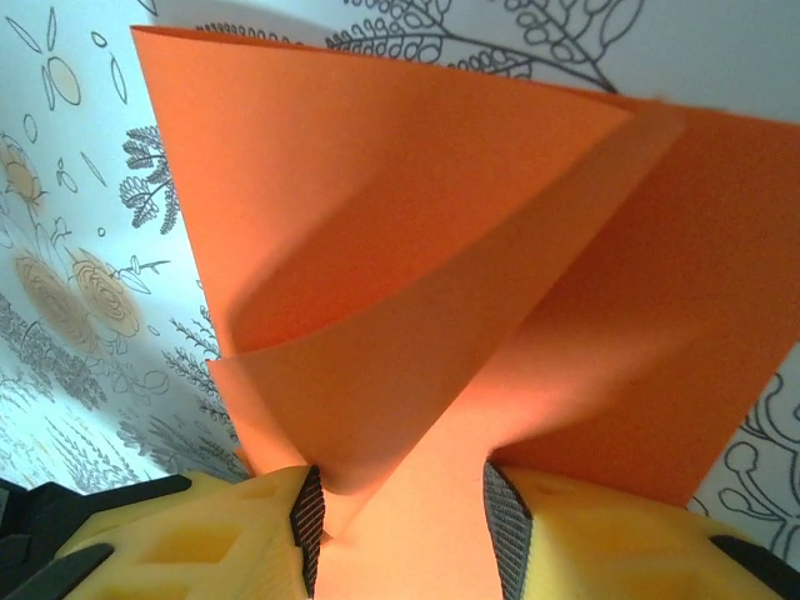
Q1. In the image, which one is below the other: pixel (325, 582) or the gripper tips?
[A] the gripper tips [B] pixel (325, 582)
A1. B

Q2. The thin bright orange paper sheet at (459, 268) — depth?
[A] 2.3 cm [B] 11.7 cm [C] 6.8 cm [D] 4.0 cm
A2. C

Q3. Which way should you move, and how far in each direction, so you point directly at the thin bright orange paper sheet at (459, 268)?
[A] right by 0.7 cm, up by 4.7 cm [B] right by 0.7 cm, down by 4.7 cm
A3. A

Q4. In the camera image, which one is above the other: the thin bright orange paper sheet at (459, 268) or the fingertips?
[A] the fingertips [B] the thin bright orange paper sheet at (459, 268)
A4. B

